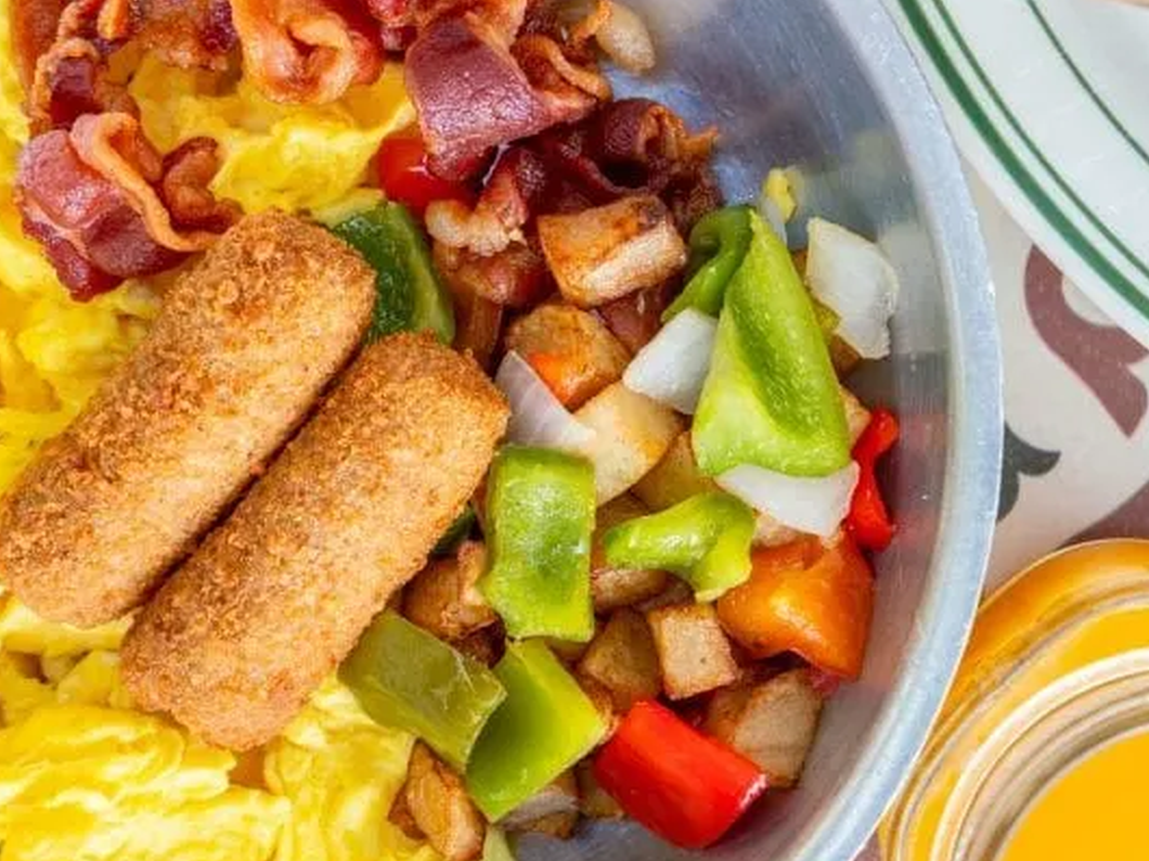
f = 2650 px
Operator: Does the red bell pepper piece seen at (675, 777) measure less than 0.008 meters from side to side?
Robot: No.
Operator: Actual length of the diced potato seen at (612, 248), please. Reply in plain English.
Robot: Physically, the diced potato seen at (612, 248) is about 0.023 meters in length.
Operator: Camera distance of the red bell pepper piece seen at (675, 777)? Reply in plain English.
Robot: In camera coordinates, the red bell pepper piece seen at (675, 777) has a depth of 0.439 meters.
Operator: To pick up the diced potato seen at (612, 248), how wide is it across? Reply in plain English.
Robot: Measured across, the diced potato seen at (612, 248) comes to 0.016 meters.
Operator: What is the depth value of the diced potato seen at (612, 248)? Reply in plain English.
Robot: The distance from the camera to the diced potato seen at (612, 248) is 0.437 meters.
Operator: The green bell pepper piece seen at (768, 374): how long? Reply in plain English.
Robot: Tip to tip, the green bell pepper piece seen at (768, 374) measures about 0.041 meters.
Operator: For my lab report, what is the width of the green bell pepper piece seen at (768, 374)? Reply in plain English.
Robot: The green bell pepper piece seen at (768, 374) is approximately 0.021 meters in width.
